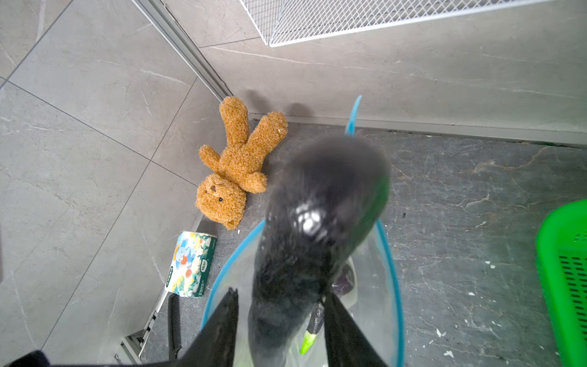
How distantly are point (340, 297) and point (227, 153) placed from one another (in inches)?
15.70

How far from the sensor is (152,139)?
53.3cm

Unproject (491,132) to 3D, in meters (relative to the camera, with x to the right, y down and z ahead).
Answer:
(0.393, -0.089, 0.386)

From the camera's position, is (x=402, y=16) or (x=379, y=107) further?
(x=379, y=107)

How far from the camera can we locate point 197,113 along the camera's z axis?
61.9 centimetres

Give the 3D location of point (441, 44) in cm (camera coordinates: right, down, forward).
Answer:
(24.0, -19.7, 31.0)

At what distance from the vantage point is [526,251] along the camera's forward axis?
0.311 m

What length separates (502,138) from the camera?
37.5cm

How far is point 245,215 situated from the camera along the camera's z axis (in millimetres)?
552

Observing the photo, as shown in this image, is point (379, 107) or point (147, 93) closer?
point (379, 107)

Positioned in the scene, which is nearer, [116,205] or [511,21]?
[511,21]

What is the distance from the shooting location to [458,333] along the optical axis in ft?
1.011

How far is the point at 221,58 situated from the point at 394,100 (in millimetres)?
439

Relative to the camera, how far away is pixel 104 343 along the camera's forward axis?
532mm

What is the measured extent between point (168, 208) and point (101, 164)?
19.3cm

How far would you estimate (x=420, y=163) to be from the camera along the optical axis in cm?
41.6

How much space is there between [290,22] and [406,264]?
411 mm
